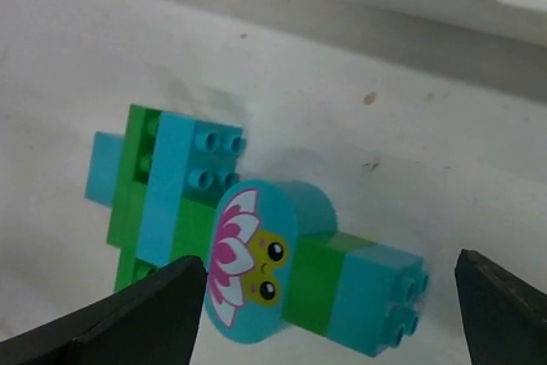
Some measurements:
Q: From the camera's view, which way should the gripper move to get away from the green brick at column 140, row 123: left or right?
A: right
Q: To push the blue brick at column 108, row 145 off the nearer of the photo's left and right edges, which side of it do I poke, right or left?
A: right
